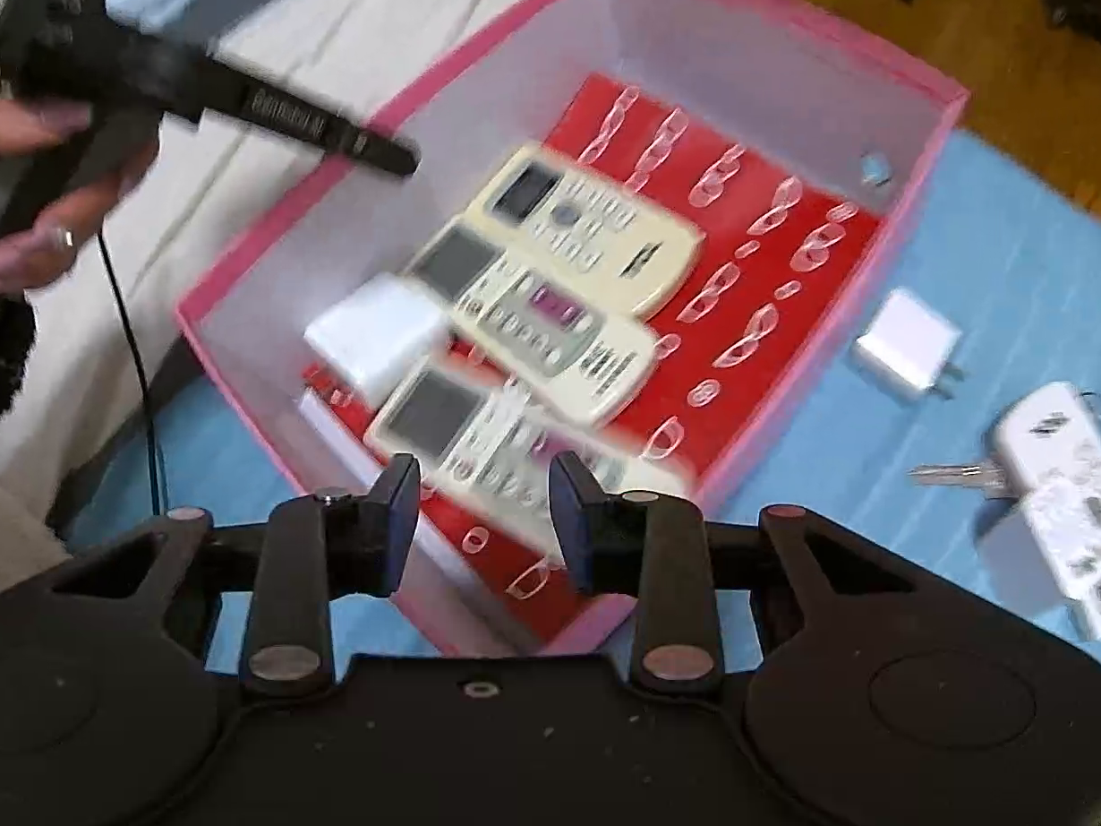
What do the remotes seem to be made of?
Plastic
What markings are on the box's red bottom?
White looping, chain-like outlines
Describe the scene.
A black two-jawed gripper is held over an open box with pink edges, which holds three pale remote controls and a white block-shaped object. To the right, a white plug with metal prongs and another white object with a metal key-like piece lie on a blue surface. At the upper left, a hand with a ring holds a black device.
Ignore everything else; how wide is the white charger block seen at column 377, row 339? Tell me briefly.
About 0.060 m.
